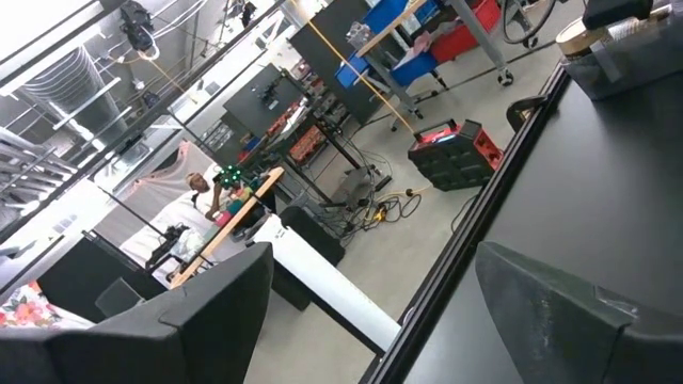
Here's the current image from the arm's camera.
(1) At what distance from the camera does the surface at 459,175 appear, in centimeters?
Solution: 218.0 cm
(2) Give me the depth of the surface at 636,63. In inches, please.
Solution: 19.1 in
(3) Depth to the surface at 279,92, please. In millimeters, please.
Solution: 3154 mm
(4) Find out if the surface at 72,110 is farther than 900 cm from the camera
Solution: Nope
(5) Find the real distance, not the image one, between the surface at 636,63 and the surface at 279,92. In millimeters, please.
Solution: 2952 mm
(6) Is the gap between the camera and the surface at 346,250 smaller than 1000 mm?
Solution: Nope
